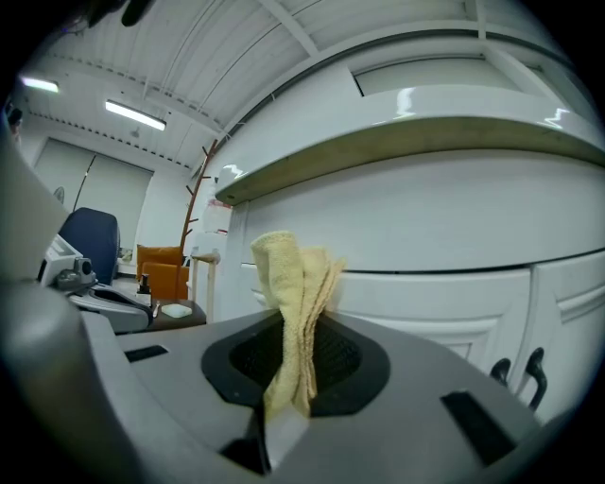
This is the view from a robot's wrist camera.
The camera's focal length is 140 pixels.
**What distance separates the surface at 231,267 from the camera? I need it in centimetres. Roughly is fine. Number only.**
20

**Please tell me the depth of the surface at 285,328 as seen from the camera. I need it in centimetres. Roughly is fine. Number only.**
9

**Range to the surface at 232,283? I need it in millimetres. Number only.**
192

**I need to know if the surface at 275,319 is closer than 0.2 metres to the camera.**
yes

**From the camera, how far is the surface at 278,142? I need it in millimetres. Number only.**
131

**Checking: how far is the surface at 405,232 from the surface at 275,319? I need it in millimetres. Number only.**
108

